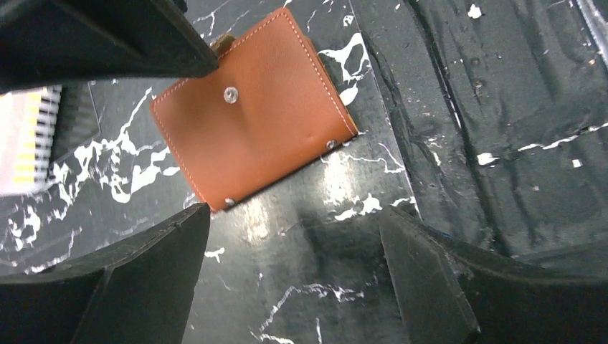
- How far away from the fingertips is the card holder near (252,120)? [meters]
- 0.062 m
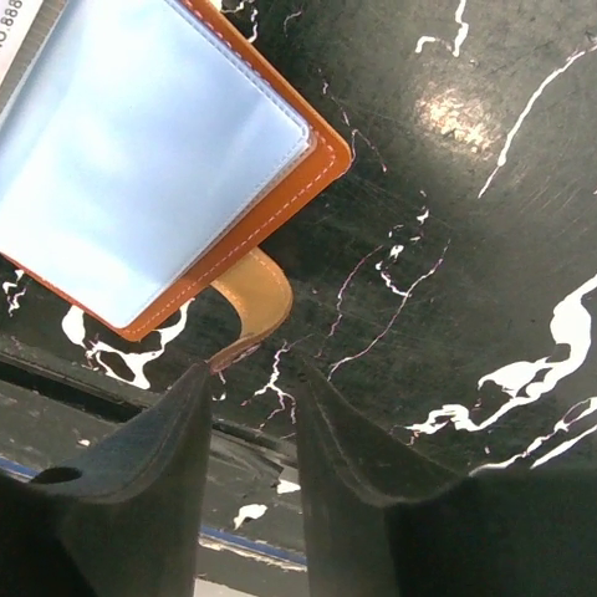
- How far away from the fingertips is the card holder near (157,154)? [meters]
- 0.063 m
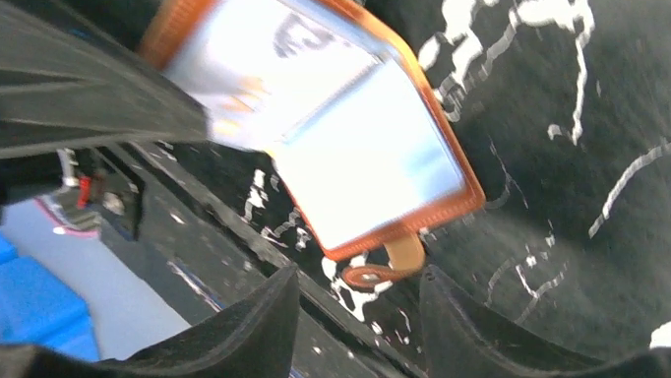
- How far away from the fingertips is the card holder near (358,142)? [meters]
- 0.069 m
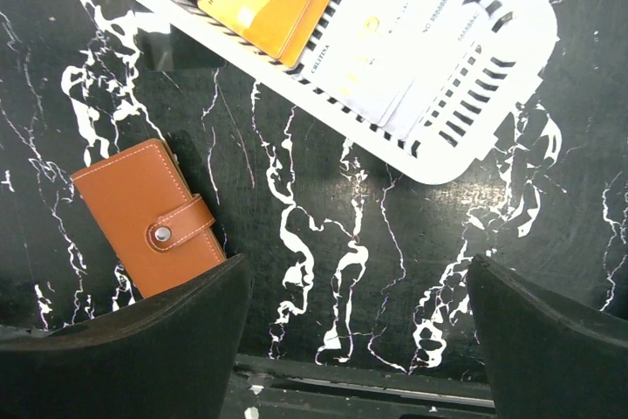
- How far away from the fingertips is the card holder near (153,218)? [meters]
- 0.179 m
